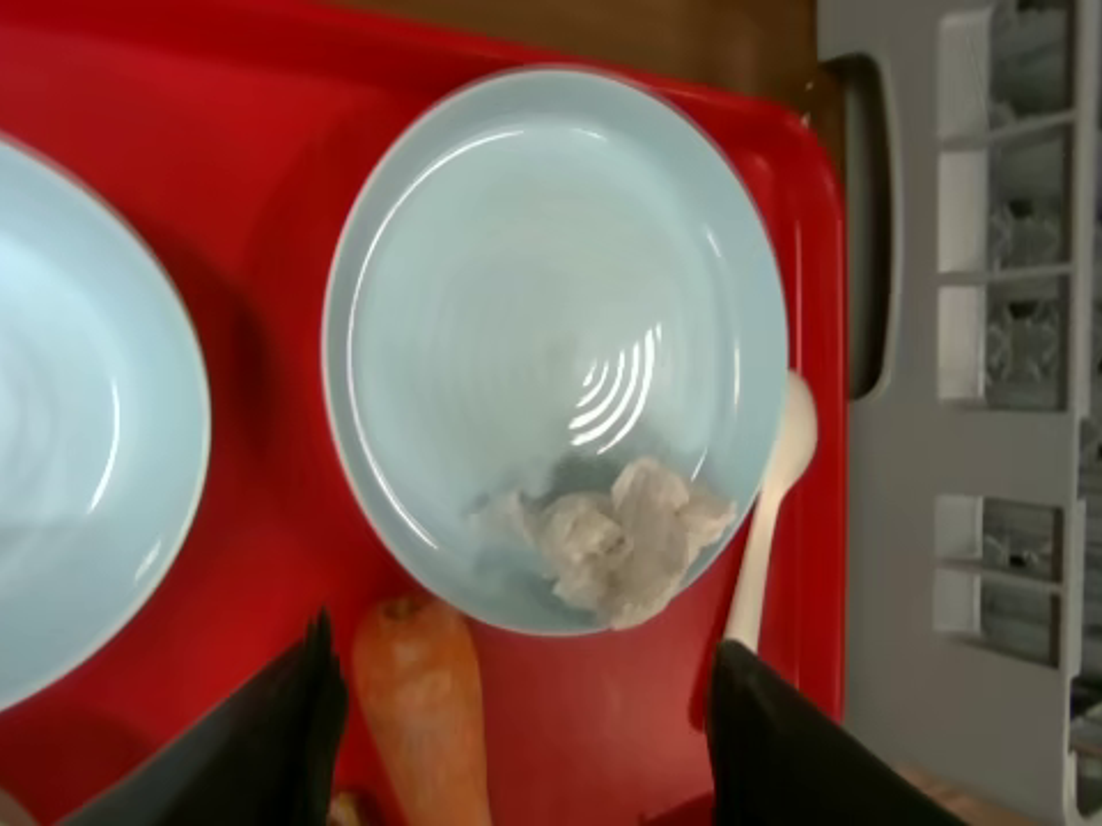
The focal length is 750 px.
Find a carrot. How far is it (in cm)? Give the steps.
Position in the image: (418, 687)
Endpoints: (366, 717), (481, 708)
Apparent size = sqrt((481 - 366)^2 + (717 - 708)^2) = 115 px
Actual size: about 3.3 cm
Distance from the camera = focal length * actual size / apparent size = 750 * 3.3 / 115 = 21.5 cm
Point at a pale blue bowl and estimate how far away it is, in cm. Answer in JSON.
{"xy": [556, 333], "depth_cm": 26.2}
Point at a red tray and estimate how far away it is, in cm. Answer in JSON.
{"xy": [219, 111], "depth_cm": 20.6}
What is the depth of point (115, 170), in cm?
19.4
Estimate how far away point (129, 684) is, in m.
0.202
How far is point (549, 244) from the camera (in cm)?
25.7
